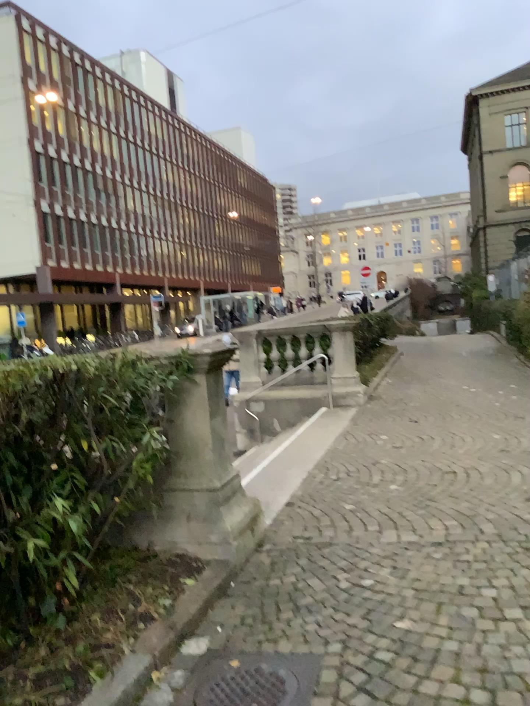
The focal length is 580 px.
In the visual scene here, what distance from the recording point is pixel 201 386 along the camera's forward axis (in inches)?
155

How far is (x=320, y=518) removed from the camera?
4.52 meters

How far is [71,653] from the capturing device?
2719 mm

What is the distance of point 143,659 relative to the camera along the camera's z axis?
273 cm

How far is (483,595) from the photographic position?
309cm

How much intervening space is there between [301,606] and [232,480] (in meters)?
1.12

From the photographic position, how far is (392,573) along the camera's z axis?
3.48m

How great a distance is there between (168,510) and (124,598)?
0.74 m

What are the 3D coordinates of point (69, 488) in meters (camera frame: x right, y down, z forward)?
(-1.01, 0.74, 3.02)

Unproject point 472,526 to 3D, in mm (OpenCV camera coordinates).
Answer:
(1437, 1253, 4031)

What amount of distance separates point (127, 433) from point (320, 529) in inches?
68.6

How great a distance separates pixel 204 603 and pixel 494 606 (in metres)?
1.55

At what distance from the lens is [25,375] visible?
8.64 feet

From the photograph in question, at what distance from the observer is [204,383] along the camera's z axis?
3.95 metres

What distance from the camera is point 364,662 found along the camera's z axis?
2660mm

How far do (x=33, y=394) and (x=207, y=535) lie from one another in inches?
64.9

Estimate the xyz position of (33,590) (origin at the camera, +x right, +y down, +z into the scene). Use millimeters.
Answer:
(-1190, 1265, 3014)
